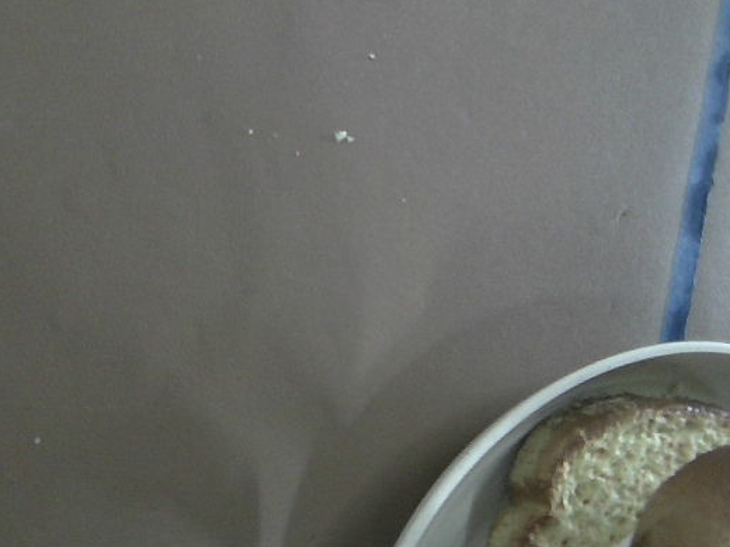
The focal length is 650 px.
1. The point at <653, 314> is how far from the camera in millimeters?
211
2. The point at <128, 397> is how far from the camera in millimeters?
161
3. The point at <657, 463> is how far from the camera in millimeters?
176
4. The point at <459, 519> is how far from the camera in millimeters?
174
5. The point at <242, 278> is how far from the camera in millimeters?
170
6. The point at <465, 533> is how far from the camera in millimeters?
175
7. Camera-to-point at <709, 380> range in millimeters?
193
